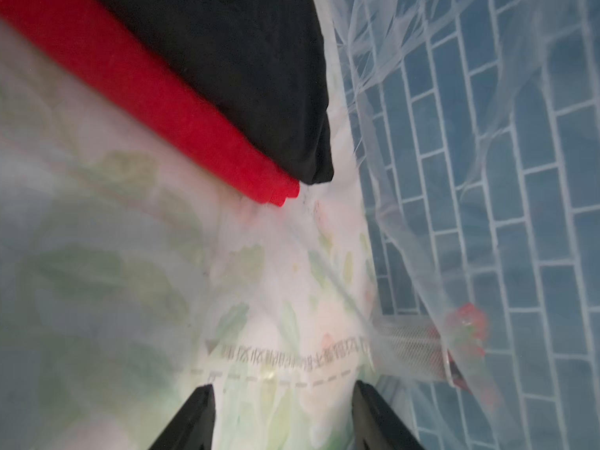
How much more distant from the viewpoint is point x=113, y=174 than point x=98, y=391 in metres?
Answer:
0.021 metres more distance.
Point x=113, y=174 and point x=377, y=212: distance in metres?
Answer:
The distance is about 0.477 metres.
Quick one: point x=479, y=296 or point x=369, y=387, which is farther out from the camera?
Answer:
Point x=479, y=296 lies farther out.
